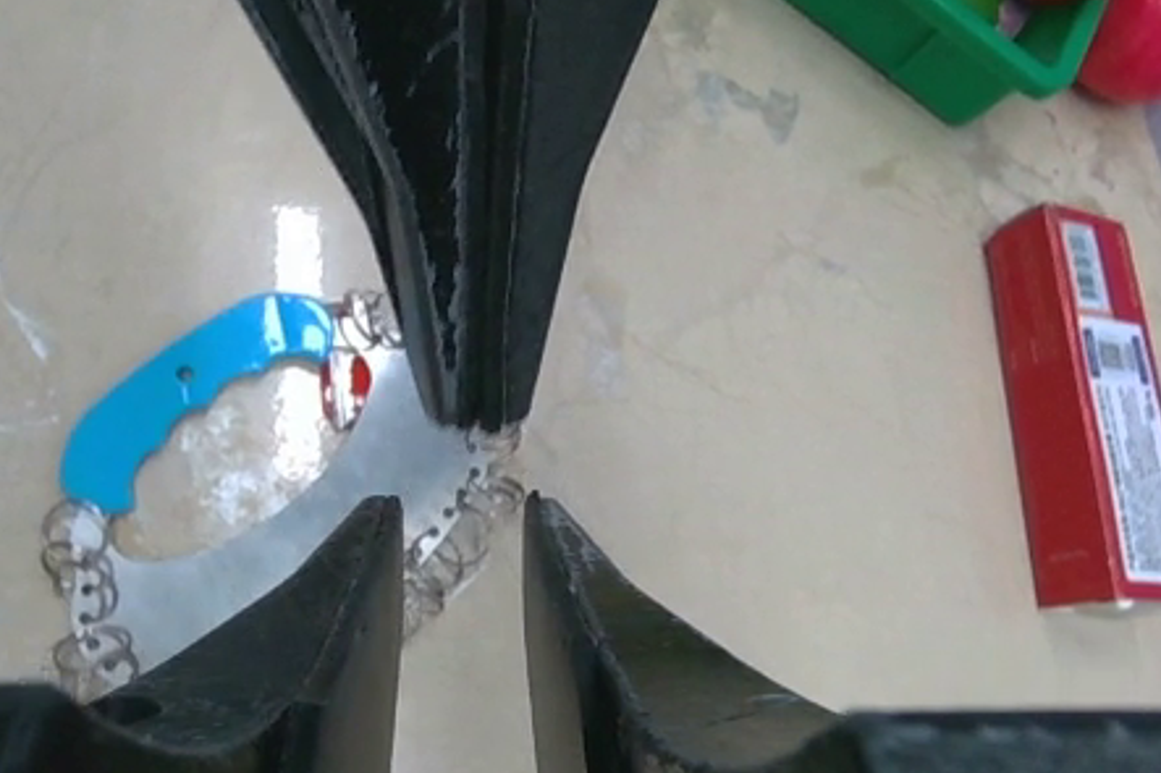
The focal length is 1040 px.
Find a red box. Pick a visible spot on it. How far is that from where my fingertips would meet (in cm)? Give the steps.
Where the fingertips would meet: at (459, 517), depth ≈ 14.9 cm
Red box: at (1109, 527), depth ≈ 43.2 cm
Ahead = object depth - fingertip depth = 43.2 - 14.9 = 28.3 cm
Right of the fingertips ≈ 27.3 cm
Down from the fingertips ≈ 3.9 cm
Distance = sqrt(ahead^2 + right^2 + down^2) = sqrt(28.3^2 + 27.3^2 + 3.9^2) = 39.5 cm
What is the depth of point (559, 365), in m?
0.431
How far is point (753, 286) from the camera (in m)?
0.471
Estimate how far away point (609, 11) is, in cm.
9.4
